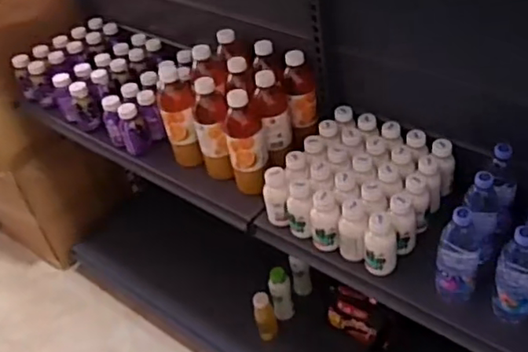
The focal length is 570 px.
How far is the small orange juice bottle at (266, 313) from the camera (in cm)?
158.6
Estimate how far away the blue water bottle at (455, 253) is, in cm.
97.6
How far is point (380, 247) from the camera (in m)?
1.021
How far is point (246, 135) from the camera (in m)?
1.169
